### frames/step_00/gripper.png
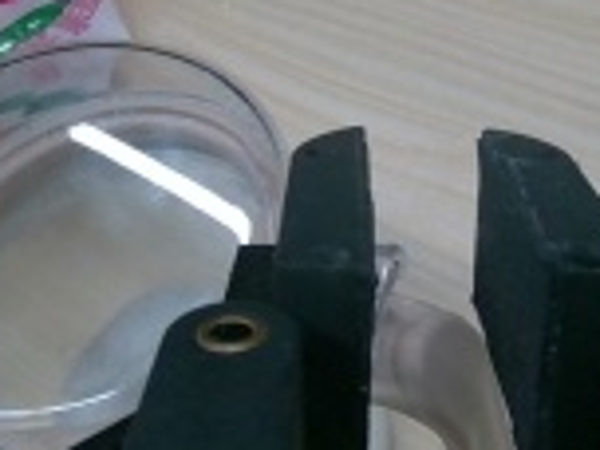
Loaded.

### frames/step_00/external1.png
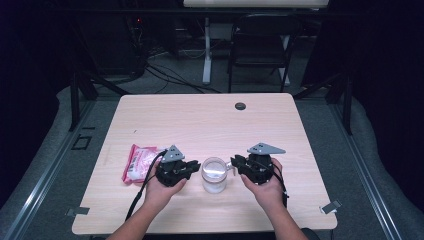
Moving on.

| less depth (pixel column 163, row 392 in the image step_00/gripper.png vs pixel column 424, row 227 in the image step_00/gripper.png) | pixel column 163, row 392 in the image step_00/gripper.png |
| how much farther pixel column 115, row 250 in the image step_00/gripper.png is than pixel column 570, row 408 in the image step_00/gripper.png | 79 mm |
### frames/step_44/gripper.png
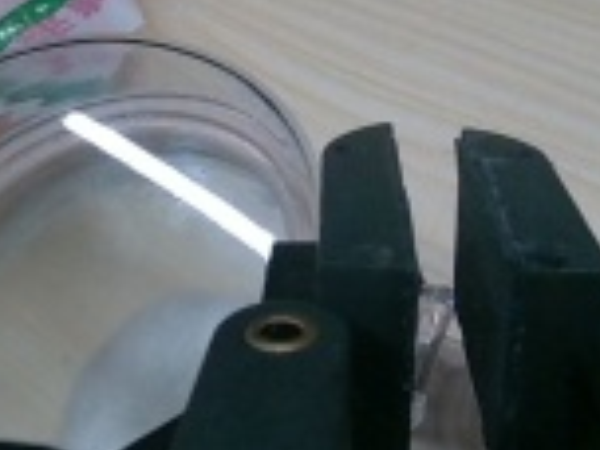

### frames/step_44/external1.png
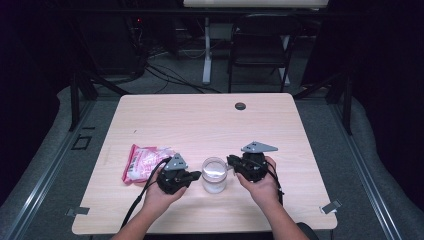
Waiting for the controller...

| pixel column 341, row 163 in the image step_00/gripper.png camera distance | 95 mm |
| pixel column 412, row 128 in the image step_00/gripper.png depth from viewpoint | 272 mm |
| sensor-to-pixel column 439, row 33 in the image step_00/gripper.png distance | 294 mm |
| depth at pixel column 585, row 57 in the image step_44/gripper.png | 259 mm |
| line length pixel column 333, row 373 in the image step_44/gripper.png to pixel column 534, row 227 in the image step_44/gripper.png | 27 mm |
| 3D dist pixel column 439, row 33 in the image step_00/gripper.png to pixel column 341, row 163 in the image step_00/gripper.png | 213 mm |
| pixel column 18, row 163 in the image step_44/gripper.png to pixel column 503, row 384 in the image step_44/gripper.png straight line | 97 mm |
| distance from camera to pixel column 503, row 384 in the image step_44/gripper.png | 78 mm |
